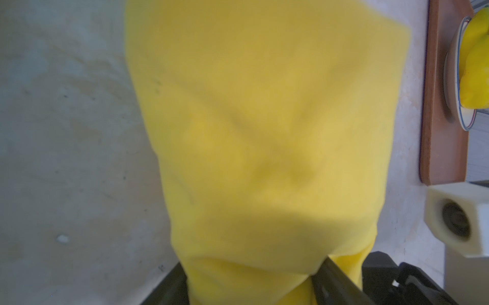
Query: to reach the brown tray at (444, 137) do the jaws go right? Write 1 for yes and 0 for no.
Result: 1
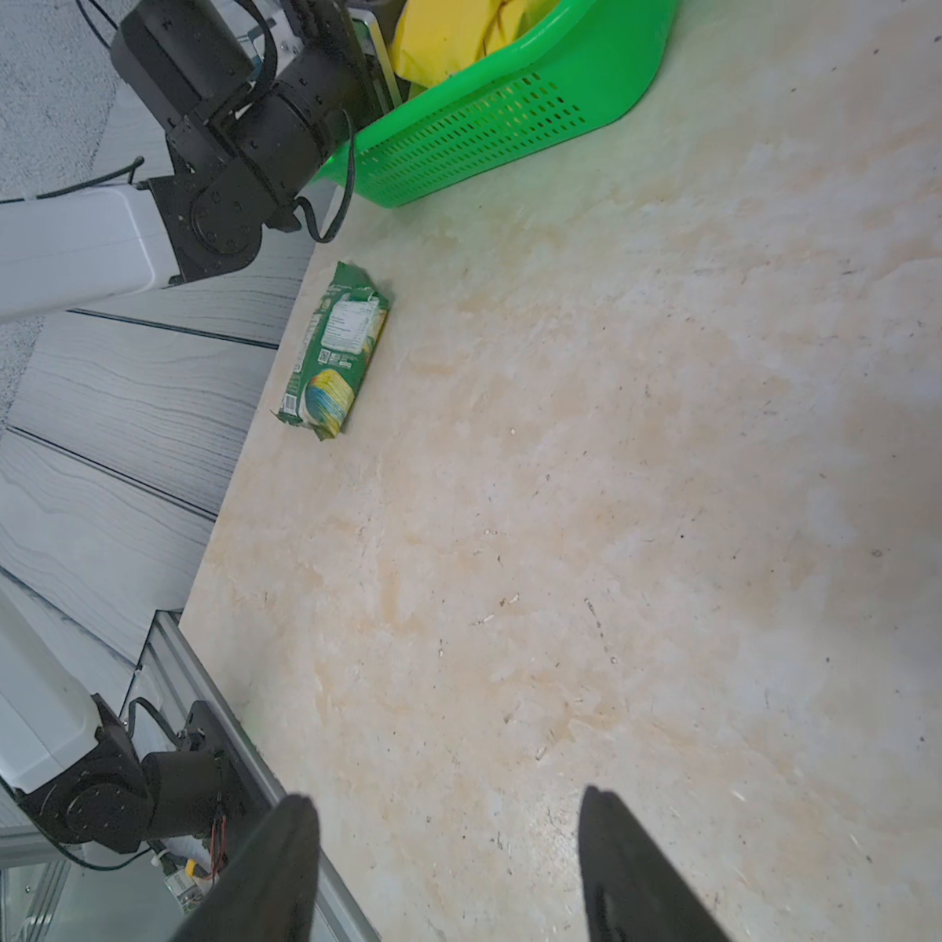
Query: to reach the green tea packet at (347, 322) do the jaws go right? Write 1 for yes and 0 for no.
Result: 0
